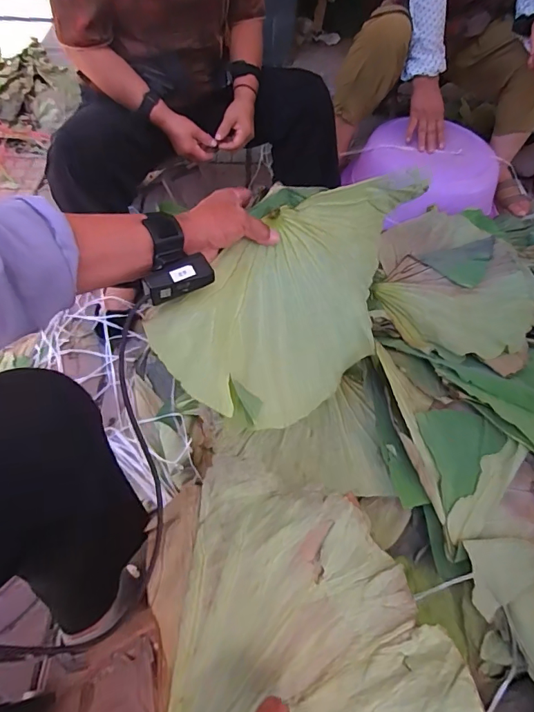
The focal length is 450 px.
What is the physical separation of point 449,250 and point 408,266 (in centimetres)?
10.8

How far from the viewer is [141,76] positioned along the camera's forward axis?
2.934 ft

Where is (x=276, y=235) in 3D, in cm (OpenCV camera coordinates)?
(1.4, -16.1, 56.5)

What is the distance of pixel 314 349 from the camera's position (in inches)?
25.40

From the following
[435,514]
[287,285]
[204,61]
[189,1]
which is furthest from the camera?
[204,61]

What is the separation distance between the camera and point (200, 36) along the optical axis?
896mm

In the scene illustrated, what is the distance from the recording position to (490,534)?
2.224 feet

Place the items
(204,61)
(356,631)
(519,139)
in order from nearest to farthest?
(356,631)
(204,61)
(519,139)

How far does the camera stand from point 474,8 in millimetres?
1125

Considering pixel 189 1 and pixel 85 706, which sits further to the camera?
pixel 189 1

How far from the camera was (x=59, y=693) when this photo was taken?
0.757 meters

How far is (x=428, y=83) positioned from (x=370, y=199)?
0.748 m

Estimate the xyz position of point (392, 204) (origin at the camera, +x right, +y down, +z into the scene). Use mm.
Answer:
(200, -245, 673)

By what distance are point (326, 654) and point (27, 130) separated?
5.764 feet

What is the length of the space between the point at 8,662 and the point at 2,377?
555 mm

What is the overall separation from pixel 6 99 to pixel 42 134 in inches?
7.79

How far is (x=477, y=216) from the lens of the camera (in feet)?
3.487

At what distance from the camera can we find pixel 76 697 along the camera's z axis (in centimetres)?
76.0

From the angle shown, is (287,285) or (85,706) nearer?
(287,285)

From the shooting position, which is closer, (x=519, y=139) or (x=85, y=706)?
(x=85, y=706)

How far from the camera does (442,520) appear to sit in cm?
66.2

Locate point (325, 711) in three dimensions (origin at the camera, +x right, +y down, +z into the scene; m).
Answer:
(0.059, 0.333, 0.491)

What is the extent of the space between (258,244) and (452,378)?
18.16 inches
